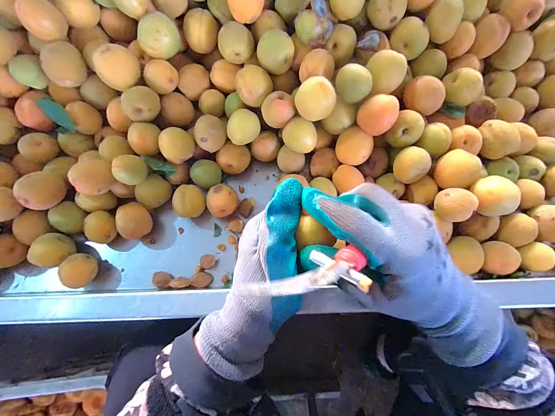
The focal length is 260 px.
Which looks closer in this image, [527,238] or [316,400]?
[527,238]

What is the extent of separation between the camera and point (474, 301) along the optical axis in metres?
0.191

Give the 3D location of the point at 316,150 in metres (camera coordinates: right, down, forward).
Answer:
(0.051, -0.075, 0.337)

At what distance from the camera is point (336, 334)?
0.650 meters

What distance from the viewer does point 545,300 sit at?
25.0 cm

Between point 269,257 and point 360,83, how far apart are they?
0.219 m

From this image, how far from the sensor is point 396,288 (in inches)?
6.85

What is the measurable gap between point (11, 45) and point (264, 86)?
30.5 cm

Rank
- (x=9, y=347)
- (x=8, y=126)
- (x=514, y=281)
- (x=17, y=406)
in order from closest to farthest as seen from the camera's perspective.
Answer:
(x=514, y=281) < (x=8, y=126) < (x=17, y=406) < (x=9, y=347)

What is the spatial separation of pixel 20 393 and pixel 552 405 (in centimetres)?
66.1

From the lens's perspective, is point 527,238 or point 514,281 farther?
point 527,238

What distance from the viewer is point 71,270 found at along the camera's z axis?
0.284 meters

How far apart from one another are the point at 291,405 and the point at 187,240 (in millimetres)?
539

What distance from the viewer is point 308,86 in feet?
0.908

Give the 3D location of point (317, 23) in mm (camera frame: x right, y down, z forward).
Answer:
(44, -206, 285)

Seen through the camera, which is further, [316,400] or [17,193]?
[316,400]

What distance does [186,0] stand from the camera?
31.5cm

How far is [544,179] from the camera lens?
0.324m

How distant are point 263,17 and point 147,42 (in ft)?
0.450

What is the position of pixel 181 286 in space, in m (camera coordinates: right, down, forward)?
(-0.113, 0.092, 0.301)

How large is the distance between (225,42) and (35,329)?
920 millimetres

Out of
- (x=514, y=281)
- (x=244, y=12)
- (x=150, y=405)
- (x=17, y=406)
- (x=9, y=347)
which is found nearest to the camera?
(x=150, y=405)

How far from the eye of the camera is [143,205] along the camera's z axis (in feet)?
1.062
